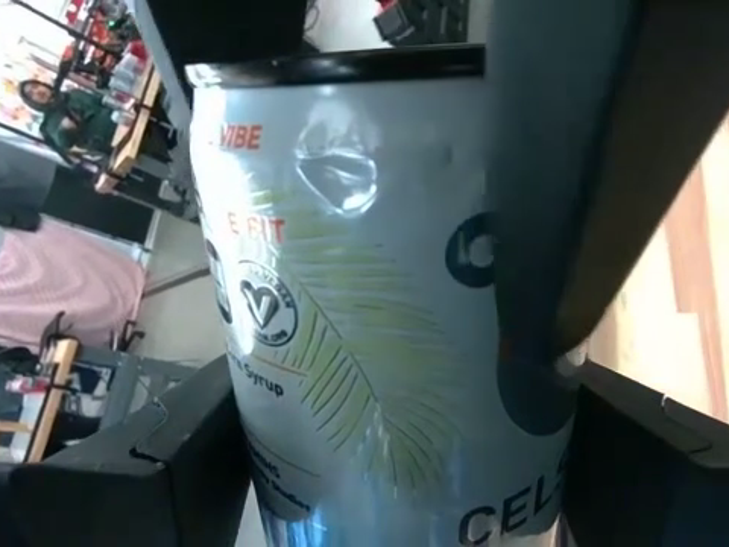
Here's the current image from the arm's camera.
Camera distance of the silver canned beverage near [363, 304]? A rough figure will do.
6 cm
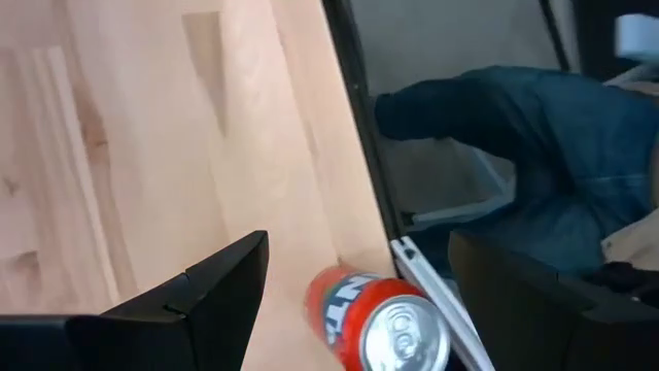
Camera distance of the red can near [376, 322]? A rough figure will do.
19 cm
